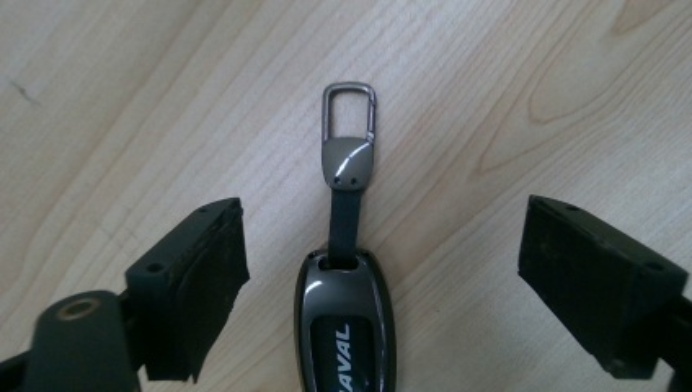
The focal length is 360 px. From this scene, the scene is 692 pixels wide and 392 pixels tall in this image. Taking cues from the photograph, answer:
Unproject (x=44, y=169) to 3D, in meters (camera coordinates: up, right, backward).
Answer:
(0.013, -0.140, -0.163)

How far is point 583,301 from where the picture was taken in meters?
0.076

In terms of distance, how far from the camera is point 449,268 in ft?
0.492

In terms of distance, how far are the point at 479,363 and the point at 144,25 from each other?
0.672ft

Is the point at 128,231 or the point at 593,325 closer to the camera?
the point at 593,325

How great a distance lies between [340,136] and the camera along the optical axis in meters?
0.148

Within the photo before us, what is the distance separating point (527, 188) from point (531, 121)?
0.026 meters

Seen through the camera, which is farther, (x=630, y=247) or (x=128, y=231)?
(x=128, y=231)

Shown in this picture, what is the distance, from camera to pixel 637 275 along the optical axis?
0.063 m

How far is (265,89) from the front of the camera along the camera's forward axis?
148 millimetres

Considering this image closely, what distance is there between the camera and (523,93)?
13.7 centimetres

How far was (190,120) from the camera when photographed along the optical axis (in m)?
0.153

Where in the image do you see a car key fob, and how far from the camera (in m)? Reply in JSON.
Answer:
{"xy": [346, 325], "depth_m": 0.139}

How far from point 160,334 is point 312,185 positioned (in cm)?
9.3

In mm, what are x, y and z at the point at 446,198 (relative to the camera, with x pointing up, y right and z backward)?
(-1, 41, -146)

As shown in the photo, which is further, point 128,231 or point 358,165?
point 128,231

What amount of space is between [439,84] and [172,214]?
0.129 m

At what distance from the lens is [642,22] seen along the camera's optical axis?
0.425 feet
